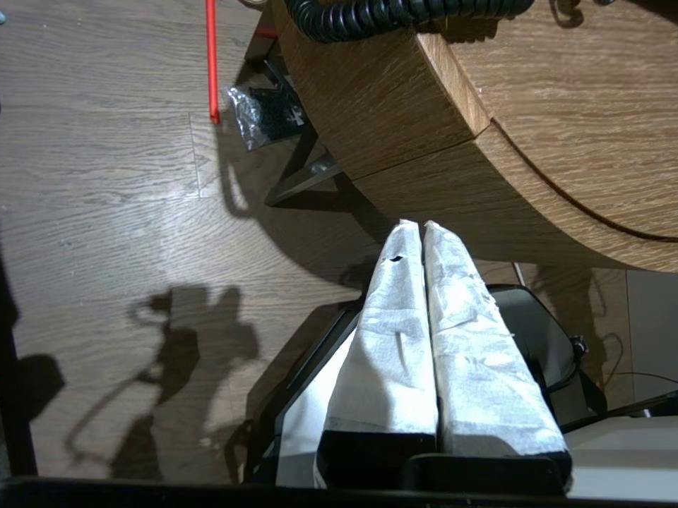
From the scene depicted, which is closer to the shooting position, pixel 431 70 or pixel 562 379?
pixel 431 70

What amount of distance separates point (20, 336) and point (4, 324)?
0.03 metres

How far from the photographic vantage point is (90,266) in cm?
69.7

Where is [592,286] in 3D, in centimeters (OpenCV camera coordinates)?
(59.5, 7.5, 102.8)

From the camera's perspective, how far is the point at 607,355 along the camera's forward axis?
1033 millimetres

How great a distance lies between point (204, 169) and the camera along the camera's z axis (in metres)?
0.75

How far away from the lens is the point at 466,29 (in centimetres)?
20.6

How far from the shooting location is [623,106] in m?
0.24

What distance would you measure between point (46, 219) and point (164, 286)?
0.18 m

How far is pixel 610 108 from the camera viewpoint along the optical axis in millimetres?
235

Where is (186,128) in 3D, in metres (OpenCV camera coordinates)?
(-0.238, -0.197, 0.740)

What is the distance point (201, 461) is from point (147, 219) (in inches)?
15.55

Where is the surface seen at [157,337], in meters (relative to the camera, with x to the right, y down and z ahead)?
(-0.278, 0.129, 0.727)

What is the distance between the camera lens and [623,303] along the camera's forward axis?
105.9 centimetres

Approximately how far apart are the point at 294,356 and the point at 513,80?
25.95 inches

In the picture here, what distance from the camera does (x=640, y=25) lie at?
24.2cm

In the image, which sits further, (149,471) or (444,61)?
(149,471)

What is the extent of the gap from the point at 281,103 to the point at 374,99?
1.875ft

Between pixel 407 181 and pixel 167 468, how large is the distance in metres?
0.67

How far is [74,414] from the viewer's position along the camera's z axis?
2.275ft

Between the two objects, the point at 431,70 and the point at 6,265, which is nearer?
the point at 431,70
